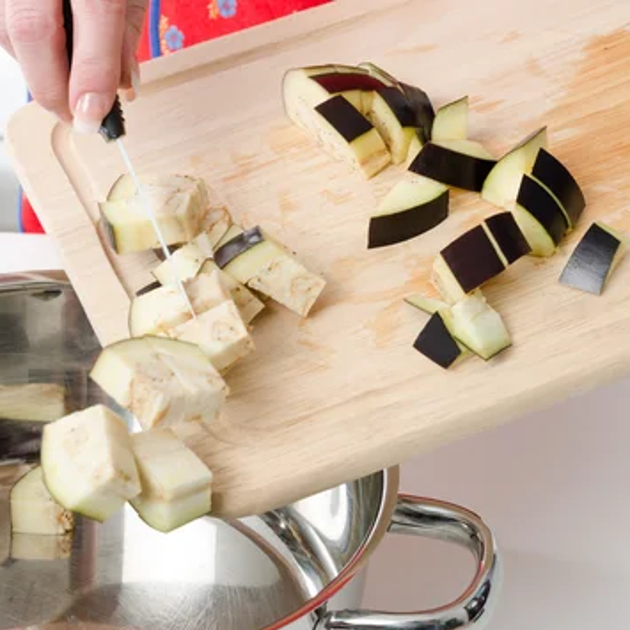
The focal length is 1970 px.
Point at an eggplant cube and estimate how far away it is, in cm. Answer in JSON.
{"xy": [160, 380], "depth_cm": 71.6}
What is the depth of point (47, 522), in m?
0.841
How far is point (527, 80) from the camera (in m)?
0.867
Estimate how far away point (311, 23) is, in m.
0.896
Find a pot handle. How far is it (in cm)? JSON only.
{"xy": [433, 620], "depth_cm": 66.9}
